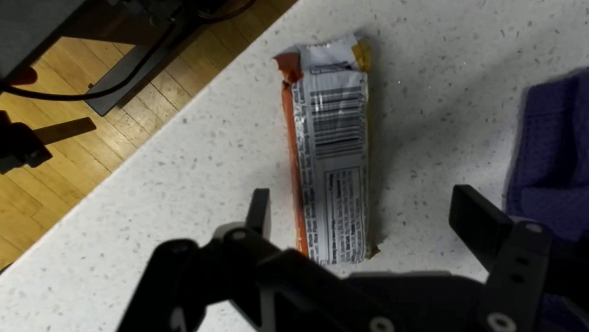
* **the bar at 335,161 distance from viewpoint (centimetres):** 15.9
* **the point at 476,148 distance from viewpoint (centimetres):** 19.3
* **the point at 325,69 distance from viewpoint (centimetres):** 15.2
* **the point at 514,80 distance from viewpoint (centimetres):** 18.3
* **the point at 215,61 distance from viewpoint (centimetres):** 100.5
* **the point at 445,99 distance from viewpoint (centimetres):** 18.3
